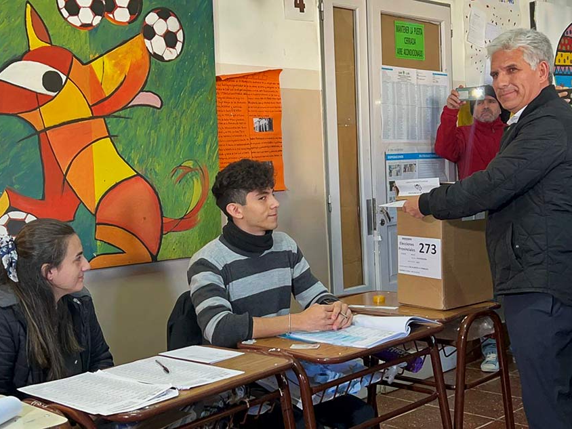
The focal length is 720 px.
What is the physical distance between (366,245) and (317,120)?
74 cm

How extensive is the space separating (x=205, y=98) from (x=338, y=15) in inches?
39.8

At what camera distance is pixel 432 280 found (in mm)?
2541

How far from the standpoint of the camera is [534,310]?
7.21 ft

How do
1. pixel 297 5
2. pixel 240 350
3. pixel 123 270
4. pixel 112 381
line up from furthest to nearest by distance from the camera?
pixel 297 5 → pixel 123 270 → pixel 240 350 → pixel 112 381

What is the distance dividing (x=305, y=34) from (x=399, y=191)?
1172 millimetres

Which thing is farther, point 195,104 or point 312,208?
point 312,208

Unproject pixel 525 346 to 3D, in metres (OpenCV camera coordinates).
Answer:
(0.75, 0.41, 2.23)

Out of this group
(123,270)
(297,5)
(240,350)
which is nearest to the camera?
(240,350)

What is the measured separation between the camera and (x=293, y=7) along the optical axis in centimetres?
337

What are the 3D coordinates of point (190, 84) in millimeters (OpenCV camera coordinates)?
(-391, -531, 2929)

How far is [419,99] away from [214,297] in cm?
222

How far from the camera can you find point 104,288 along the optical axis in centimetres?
274

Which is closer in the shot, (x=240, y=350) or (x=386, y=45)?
(x=240, y=350)

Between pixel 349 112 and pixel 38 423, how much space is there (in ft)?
8.53

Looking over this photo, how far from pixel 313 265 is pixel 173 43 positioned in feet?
4.15

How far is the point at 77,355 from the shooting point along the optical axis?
2097 mm

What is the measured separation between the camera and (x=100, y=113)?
268cm

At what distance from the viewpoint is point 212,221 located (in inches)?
120

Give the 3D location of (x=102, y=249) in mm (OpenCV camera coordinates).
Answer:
(-691, 130, 2707)

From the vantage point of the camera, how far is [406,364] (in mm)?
2504

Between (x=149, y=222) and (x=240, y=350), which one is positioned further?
(x=149, y=222)

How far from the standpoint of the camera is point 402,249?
2655mm
